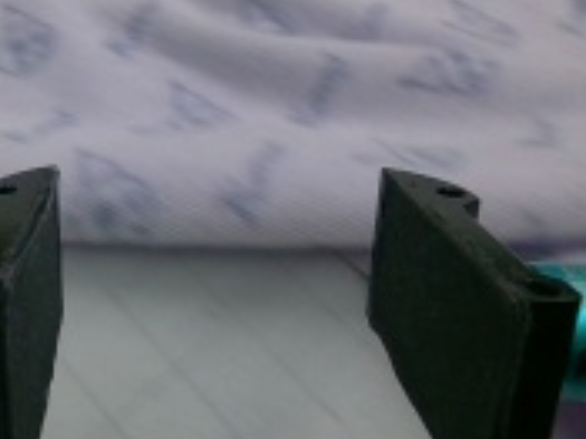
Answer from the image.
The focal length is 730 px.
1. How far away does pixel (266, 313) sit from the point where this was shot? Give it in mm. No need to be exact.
about 180 mm
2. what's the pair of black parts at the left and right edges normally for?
gripping and picking up objects
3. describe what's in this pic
A wrist-camera view of two open black gripper jaws in front of a white cloth with a blue-grey print, above a pale surface with faint diagonal lines, with a shiny teal object partly visible at the right edge.
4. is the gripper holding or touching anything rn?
The jaws are open with nothing held between them.
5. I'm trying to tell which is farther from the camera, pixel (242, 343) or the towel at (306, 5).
the towel at (306, 5)
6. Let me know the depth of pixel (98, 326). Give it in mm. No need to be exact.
about 168 mm
